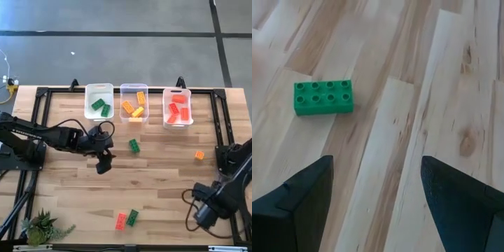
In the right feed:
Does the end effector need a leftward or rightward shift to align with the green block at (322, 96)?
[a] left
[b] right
[a] left
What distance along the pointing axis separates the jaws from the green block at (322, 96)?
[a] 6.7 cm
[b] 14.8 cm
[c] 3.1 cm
[b] 14.8 cm
